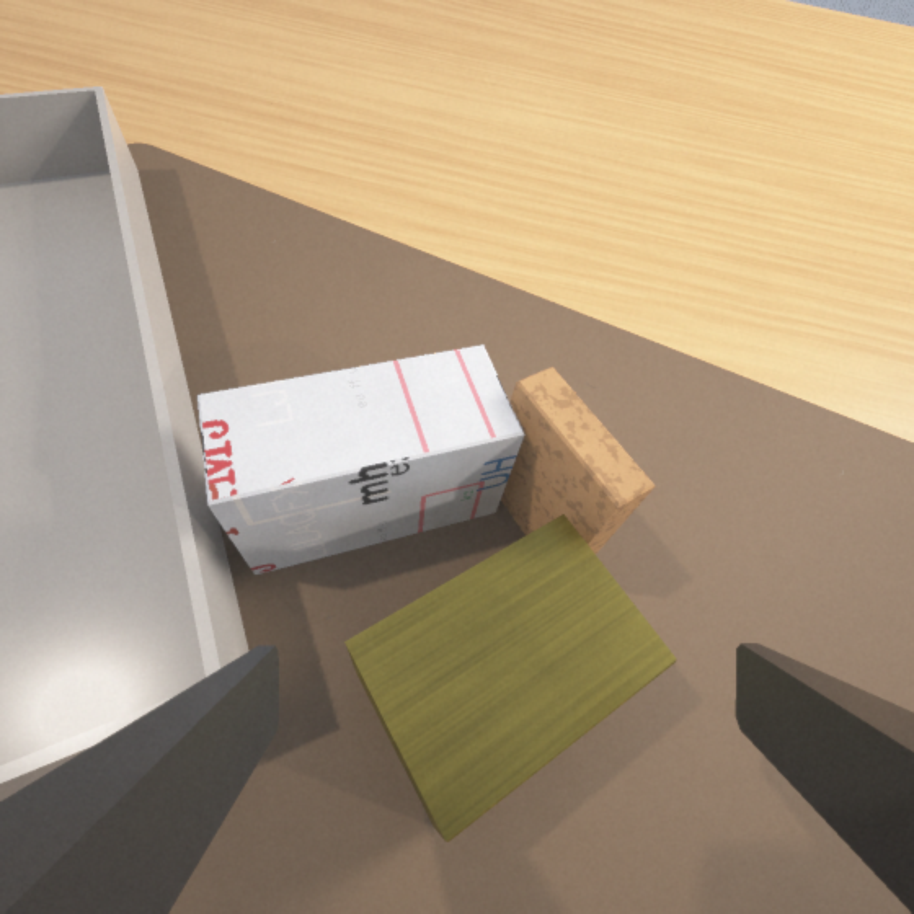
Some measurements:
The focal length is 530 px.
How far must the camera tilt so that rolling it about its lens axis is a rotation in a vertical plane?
58 deg

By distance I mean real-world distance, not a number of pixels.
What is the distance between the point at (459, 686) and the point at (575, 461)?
0.067 metres

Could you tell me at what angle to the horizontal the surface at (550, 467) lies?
90 deg

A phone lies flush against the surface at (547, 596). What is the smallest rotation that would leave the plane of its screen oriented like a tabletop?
0 deg

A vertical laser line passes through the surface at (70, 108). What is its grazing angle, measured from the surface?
0 deg

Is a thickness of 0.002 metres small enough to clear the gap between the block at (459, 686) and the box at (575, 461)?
Yes

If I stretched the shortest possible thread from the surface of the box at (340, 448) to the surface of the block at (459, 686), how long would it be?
0.024 metres

